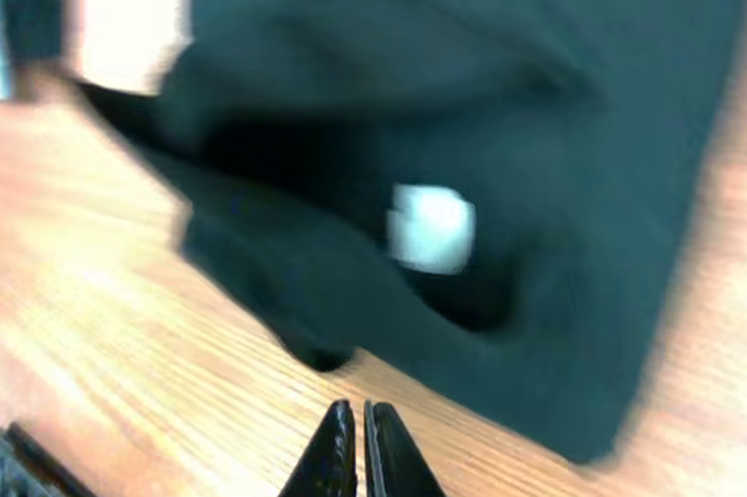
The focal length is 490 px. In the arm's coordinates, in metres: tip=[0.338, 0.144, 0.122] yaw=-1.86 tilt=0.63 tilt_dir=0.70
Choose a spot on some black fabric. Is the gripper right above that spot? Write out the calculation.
Black fabric: at (517, 87)
Going straight down, the gripper lands at: (528, 303)
Offset right in the image ≈ -0.007 m
Offset up in the image ≈ 0.086 m
Image right, in the arm's axes = (cos(yaw), sin(yaw)) = (cos(-1.86), sin(-1.86)) = (-0.285, -0.958)
Image up, in the arm's axes = (-sin(yaw), cos(yaw)) = (0.958, -0.285)
Move = offset right * image right + offset up * image up = -0.007 * (-0.285, -0.958) + 0.086 * (0.958, -0.285) = (0.084, -0.018) m
Goal = tip + move = (0.338, 0.144) + (0.084, -0.018) = (0.422, 0.126) m
Distance to move = sqrt(0.084^2 + (-0.018)^2) = 0.086 m
Lined up (within 0.02 m)? 0.086 >= 0.02, so no
